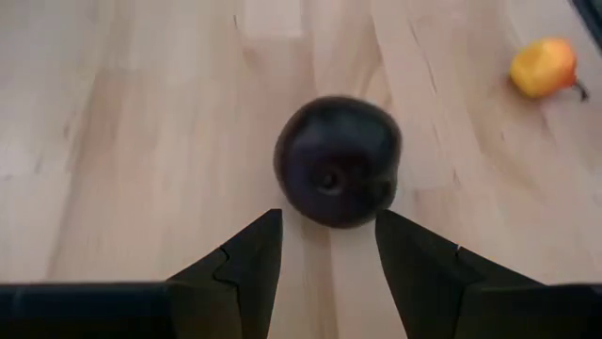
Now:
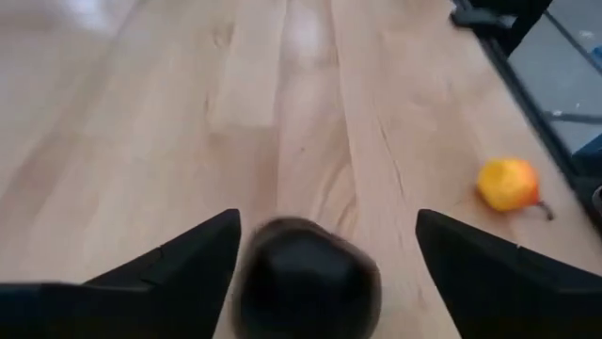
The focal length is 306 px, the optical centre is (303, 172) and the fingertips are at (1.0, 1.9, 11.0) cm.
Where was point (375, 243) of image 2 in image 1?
[412, 135]
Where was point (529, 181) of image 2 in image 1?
[565, 61]
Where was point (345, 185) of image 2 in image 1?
[380, 86]
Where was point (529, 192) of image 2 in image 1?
[564, 72]
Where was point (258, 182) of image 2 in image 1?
[297, 91]
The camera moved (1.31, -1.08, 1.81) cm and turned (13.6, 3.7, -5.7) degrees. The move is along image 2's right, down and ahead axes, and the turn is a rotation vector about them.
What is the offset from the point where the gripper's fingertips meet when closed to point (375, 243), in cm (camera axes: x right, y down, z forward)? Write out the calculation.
In image 1: (412, 135)
Lens distortion: small
Without the rotation = (412, 135) rotated by (-13.6, -3.7, 5.7) degrees = (390, 218)
Shift in y = 218 - 243 = -25 px
Pixels from centre = 218 - 172 = 46 px
Depth = (focal length · move down - pixels from centre · move ahead) / shift = (306 · (-1.08) - 46 · 1.81) / (-25) = (-330.48 - 83.26) / (-25) = -413.74 / (-25) = 16.5 cm
Right of the camera = (x - centre x) · depth / focal length = (375 - 303) · 16.5 / 306 = 3.9 cm
Down from the camera = (y - centre y) · depth / focal length = (243 - 172) · 16.5 / 306 = 3.8 cm
Offset = (right, down, depth) - fingertips = (3.9, 3.8, 16.5) - (1.0, 1.9, 11.0) = (2.9, 1.9, 5.5) cm
Between the fingers? no
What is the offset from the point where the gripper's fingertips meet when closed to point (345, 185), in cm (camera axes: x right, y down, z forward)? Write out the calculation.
In image 1: (380, 86)
Lens distortion: small
Without the rotation = (380, 86) rotated by (-13.6, -3.7, 5.7) degrees = (361, 168)
Shift in y = 168 - 185 = -17 px
Pixels from centre = 168 - 172 = -4 px
Depth = (focal length · move down - pixels from centre · move ahead) / shift = (306 · (-1.08) - (-4) · 1.81) / (-17) = (-330.48 - (-7.24)) / (-17) = -323.24 / (-17) = 19.0 cm
Right of the camera = (x - centre x) · depth / focal length = (345 - 303) · 19.0 / 306 = 2.6 cm
Down from the camera = (y - centre y) · depth / focal length = (185 - 172) · 19.0 / 306 = 0.8 cm
Offset = (right, down, depth) - fingertips = (2.6, 0.8, 19.0) - (1.0, 1.9, 11.0) = (1.6, -1.1, 8.0) cm
Between the fingers? no
